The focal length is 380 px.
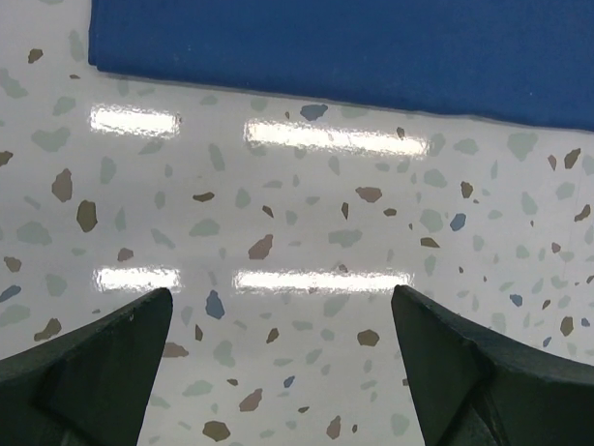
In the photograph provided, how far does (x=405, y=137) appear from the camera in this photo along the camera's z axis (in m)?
0.28

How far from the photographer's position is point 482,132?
294 mm

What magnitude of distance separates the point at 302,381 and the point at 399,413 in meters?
0.09

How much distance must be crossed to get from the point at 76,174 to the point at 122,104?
5.3 centimetres

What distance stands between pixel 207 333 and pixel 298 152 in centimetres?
14.5

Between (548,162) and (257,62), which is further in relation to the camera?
(548,162)

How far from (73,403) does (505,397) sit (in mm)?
89

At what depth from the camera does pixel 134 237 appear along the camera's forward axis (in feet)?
0.83

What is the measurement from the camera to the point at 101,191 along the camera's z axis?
245mm

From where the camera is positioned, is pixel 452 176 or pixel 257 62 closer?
pixel 257 62

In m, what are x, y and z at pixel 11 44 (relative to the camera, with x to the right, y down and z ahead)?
(-0.168, -0.105, 0.225)

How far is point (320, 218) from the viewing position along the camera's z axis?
0.28 meters

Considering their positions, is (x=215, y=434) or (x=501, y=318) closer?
(x=215, y=434)

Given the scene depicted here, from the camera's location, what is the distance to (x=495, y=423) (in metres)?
0.07

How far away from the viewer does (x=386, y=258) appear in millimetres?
292

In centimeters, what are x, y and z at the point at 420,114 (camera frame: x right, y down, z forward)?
(9.3, -8.1, 28.2)

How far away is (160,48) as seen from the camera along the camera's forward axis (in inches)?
9.26

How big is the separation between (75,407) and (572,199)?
377 mm

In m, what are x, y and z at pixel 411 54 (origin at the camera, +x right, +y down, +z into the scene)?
(0.081, -0.119, 0.265)

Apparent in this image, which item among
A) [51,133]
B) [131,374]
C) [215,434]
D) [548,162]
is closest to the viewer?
[131,374]

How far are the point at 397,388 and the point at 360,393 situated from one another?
1.27 inches

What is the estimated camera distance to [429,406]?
10.7cm

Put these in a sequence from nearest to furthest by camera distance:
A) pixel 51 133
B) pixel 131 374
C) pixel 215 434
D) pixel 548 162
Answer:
pixel 131 374
pixel 51 133
pixel 215 434
pixel 548 162
